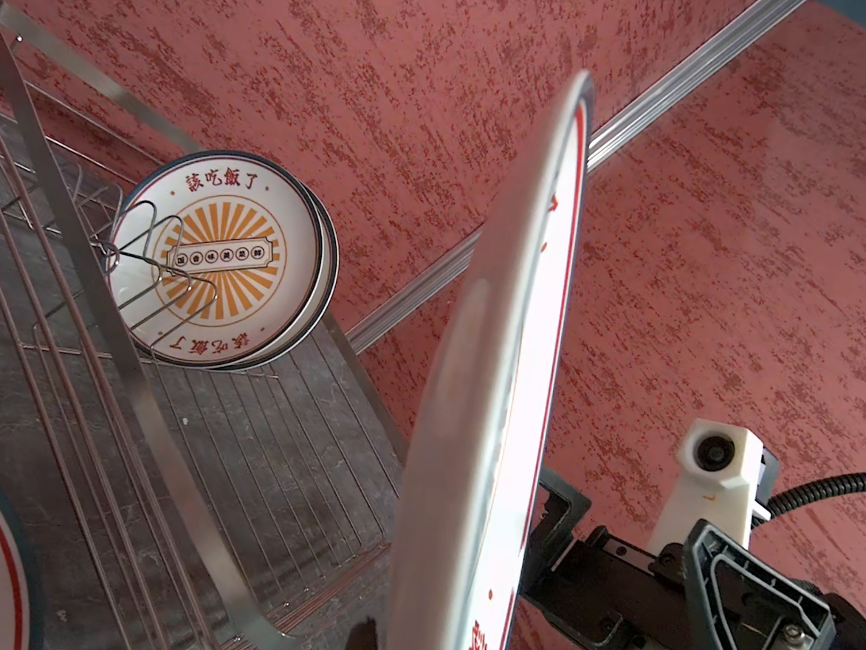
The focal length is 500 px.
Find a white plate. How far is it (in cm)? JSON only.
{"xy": [241, 235], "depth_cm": 42.2}
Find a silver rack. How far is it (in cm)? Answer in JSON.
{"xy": [231, 479], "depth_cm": 42.7}
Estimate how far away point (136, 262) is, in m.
0.412
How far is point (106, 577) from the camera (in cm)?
27.9
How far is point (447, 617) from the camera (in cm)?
6.6
